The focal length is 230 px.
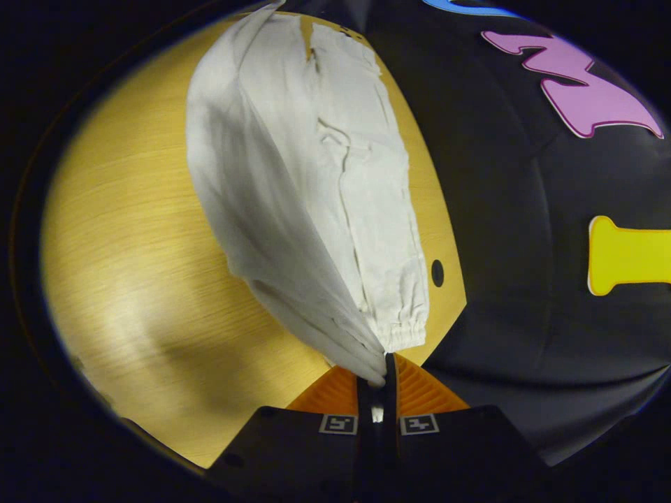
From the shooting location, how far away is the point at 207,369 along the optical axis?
130 millimetres

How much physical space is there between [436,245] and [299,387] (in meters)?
0.39

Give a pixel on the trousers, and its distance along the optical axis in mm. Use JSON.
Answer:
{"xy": [317, 196], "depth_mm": 222}

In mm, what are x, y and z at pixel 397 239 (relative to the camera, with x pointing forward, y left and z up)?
(308, -87, 19)

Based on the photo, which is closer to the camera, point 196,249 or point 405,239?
point 196,249

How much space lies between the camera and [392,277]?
0.929 feet

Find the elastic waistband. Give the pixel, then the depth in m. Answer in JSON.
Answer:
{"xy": [402, 329], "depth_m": 0.258}

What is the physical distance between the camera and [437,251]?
1.390ft

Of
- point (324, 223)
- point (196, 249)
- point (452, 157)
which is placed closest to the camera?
point (196, 249)

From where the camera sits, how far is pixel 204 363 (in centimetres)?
13.0

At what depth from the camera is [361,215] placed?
0.872 ft

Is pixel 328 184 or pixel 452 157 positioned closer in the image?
pixel 328 184

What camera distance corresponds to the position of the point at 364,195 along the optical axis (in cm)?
27.6

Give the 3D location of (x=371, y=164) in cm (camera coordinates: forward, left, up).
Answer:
(29.7, -4.7, 14.2)

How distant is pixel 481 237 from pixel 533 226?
14.2cm

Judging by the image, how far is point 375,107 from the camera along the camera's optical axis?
0.34m

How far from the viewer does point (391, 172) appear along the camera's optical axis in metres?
0.33

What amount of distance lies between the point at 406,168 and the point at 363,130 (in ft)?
0.38

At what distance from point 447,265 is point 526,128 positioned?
15.77 inches
